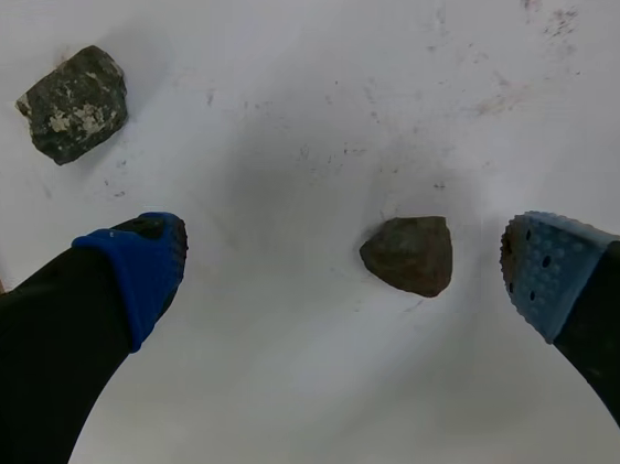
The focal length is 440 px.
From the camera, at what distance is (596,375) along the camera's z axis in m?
0.084

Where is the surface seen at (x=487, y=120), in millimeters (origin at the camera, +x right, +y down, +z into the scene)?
(47, -30, 116)

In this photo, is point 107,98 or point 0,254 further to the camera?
point 0,254

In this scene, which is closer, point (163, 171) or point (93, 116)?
point (93, 116)

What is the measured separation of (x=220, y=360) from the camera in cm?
15.5

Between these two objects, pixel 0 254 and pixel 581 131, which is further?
pixel 0 254

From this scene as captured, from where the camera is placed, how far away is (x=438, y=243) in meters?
0.114

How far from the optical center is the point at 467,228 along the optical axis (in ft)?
0.422

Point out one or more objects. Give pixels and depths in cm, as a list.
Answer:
- brown stone [406,256]: 11.2 cm
- speckled stone [74,105]: 10.3 cm
- white paper [316,402]: 16.0 cm

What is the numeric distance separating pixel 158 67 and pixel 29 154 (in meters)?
0.049

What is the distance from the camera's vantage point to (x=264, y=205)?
5.11 inches

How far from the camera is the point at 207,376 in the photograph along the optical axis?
6.24 inches

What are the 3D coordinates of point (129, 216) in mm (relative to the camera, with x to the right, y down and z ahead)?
(-56, -5, 134)

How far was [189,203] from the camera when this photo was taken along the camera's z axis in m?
0.131

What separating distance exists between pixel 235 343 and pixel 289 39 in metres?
0.100

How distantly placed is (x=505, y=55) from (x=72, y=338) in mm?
116

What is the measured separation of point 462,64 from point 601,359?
0.075m

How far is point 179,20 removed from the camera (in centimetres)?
11.1
